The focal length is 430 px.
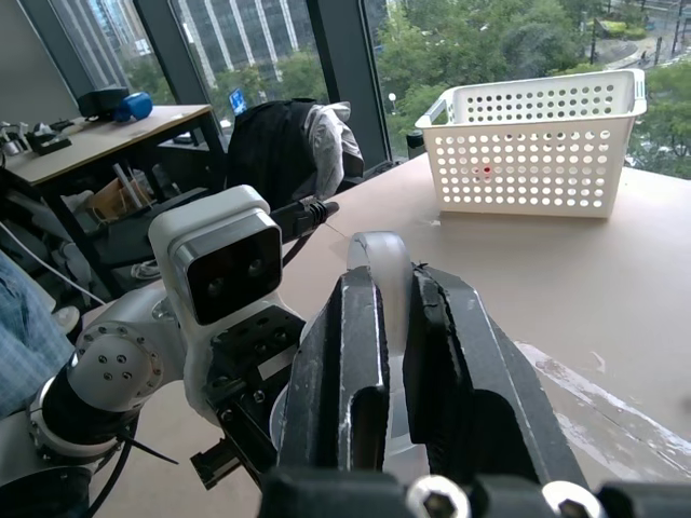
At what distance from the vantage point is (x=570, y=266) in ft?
1.427

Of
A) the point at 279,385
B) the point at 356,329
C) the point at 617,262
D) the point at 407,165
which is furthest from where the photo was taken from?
the point at 407,165

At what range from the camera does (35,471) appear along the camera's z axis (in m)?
0.270

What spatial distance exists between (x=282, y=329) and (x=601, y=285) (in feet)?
1.135

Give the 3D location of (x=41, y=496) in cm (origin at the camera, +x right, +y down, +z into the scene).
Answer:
(-19.2, 15.0, 27.2)

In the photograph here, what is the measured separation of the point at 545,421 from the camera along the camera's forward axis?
6.1cm

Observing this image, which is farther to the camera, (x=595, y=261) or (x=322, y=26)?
(x=322, y=26)

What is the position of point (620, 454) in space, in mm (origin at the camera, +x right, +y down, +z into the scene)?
(182, 128, 284)

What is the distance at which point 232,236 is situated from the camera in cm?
16.4

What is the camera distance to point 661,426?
0.949 feet

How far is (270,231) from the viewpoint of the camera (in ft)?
0.565

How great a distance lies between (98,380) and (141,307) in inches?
1.91

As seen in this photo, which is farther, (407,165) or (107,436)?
(407,165)

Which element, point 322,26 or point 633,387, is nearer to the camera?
point 633,387

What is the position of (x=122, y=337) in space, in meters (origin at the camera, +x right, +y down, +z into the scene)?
(-0.127, 0.044, 0.246)

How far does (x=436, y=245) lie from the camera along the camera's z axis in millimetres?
518

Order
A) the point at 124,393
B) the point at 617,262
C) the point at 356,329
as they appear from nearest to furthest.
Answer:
the point at 356,329, the point at 124,393, the point at 617,262

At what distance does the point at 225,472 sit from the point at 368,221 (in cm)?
46.1

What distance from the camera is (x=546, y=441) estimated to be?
0.191ft

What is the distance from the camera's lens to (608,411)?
0.307 m

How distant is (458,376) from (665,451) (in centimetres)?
30.3

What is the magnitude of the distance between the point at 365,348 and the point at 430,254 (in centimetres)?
45.4

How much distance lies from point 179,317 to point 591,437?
0.929 feet
